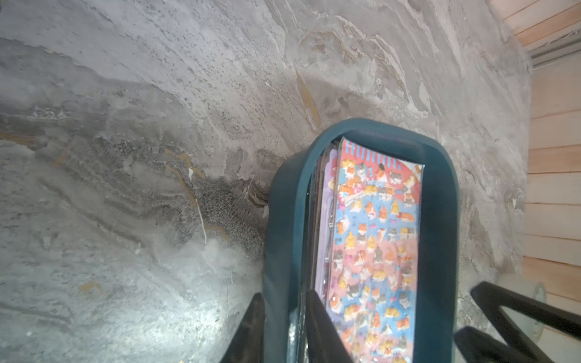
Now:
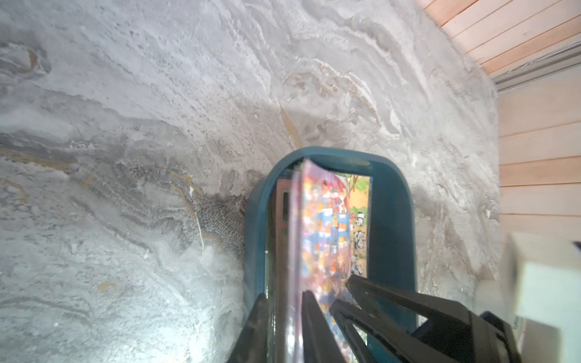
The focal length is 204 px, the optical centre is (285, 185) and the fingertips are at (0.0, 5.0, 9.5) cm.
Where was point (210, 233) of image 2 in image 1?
[214, 223]
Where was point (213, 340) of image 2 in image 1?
[219, 345]
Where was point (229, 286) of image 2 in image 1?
[237, 285]
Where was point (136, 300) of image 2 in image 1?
[127, 303]
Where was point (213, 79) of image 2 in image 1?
[215, 34]
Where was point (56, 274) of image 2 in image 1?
[25, 274]
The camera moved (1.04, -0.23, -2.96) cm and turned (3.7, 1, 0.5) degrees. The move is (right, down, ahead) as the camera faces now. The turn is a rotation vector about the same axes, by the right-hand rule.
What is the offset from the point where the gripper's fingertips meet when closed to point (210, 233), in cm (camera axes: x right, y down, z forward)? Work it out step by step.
Match in image 1: (214, 223)
Lens distortion: small
Without the rotation = (214, 223) rotated by (-3.7, -1, -0.5) degrees = (209, 238)
Disparity in y = 238 - 233 = 5 px, too small to triangulate
Depth by eye ≈ 17.0 cm
Right of the camera ≈ -6.2 cm
Down from the camera ≈ 3.7 cm
From the fingertips = (right, down, depth) - fingertips = (-6.2, 3.7, 17.0) - (0.0, 5.0, 9.5) = (-6.2, -1.3, 7.5) cm
Between the fingers? no
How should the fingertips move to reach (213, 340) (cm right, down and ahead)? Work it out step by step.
Match in image 1: (219, 345)
Lens distortion: small
Without the rotation = (219, 345) rotated by (-3.7, -1, -0.5) degrees = (213, 369)
Disparity in y = 369 - 340 = 29 px
Pixels from centre = 369 - 185 = 184 px
Depth = (focal length × move down - pixels from centre × move ahead) / disparity = (204 × (-0.23) - 184 × (-2.96)) / 29 = (-46.92 - (-544.64)) / 29 = 497.72 / 29 = 17.2 cm
Right of the camera ≈ -6.1 cm
Down from the camera ≈ 12.3 cm
From the fingertips = (right, down, depth) - fingertips = (-6.1, 12.3, 17.2) - (0.0, 5.0, 9.5) = (-6.1, 7.3, 7.7) cm
Between the fingers? no
